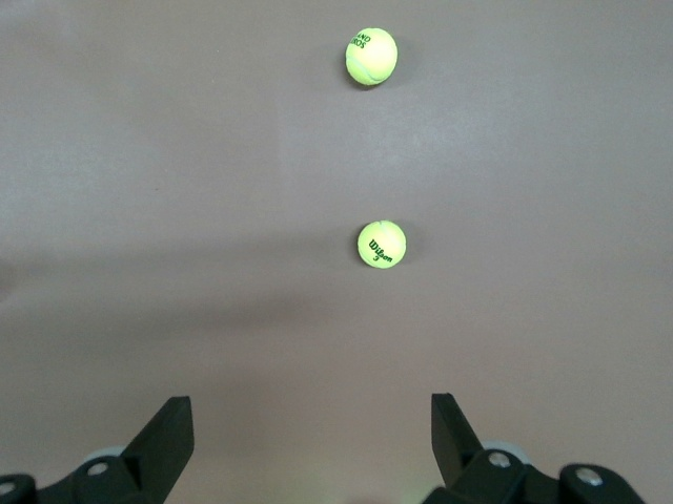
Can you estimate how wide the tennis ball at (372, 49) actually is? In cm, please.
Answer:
roughly 6.5 centimeters
